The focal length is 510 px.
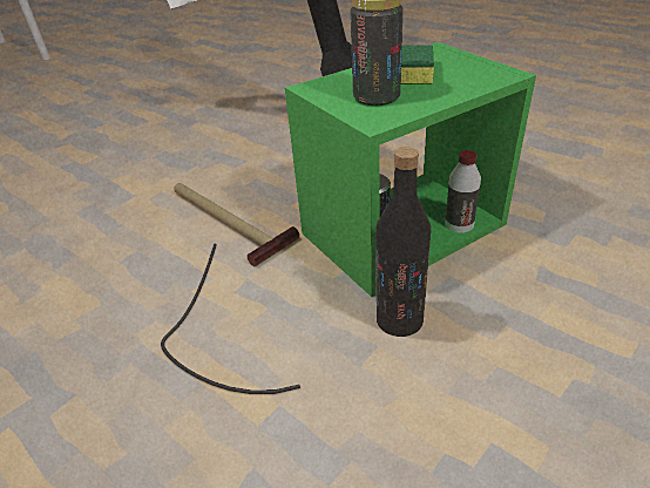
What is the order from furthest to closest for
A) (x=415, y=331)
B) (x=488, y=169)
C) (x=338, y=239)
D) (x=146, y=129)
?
(x=146, y=129), (x=488, y=169), (x=338, y=239), (x=415, y=331)

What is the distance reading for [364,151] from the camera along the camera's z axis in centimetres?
70.6

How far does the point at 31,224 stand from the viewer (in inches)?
43.53

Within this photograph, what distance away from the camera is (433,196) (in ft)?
3.48

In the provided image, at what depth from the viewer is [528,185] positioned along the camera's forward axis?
1.10 meters

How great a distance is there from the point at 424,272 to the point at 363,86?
28.3cm

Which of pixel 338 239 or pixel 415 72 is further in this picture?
pixel 338 239

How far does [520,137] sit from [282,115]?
76.6 centimetres

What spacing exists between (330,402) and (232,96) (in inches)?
45.27

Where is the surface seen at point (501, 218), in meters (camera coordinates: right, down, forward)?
(0.343, -0.049, 0.979)

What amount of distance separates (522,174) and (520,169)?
0.02 meters

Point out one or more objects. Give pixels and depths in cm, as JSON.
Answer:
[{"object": "hammer", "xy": [242, 228], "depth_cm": 100.9}, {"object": "bottle", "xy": [462, 194], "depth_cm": 90.7}, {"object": "jar", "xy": [377, 45], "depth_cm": 69.9}]

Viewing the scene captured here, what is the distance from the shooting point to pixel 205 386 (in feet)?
2.44

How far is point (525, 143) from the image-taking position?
124.9cm

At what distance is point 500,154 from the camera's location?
3.018 ft

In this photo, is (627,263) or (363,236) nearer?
(363,236)

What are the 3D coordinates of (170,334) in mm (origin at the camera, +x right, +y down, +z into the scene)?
(-247, 146, 825)

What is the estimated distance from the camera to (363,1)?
67.4 centimetres
